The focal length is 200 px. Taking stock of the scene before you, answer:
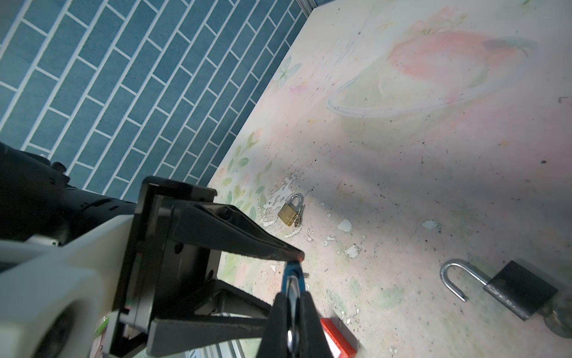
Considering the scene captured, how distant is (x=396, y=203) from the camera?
254 mm

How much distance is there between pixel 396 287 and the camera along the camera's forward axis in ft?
0.727

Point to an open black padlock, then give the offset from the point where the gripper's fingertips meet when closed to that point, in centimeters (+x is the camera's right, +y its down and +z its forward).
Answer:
(520,288), offset (18.3, 2.4, 6.4)

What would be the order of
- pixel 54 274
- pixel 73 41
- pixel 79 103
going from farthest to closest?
pixel 79 103 → pixel 73 41 → pixel 54 274

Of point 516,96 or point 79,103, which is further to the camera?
point 79,103

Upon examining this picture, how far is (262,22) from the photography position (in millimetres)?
624

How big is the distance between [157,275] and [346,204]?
245 mm

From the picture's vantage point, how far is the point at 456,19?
0.972 feet

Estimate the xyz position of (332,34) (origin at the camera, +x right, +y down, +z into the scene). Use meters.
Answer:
(0.104, -0.357, 0.501)

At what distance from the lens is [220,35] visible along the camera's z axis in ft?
1.892

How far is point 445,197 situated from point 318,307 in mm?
200

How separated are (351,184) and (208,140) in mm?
535

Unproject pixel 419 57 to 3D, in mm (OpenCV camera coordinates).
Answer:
(200, -190, 313)

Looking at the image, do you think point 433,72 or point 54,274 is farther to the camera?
point 433,72

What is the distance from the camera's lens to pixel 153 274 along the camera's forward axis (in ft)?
0.369

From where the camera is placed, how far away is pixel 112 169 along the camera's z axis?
0.557 m

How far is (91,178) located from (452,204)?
2.567 feet

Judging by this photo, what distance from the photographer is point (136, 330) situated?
4.67 inches
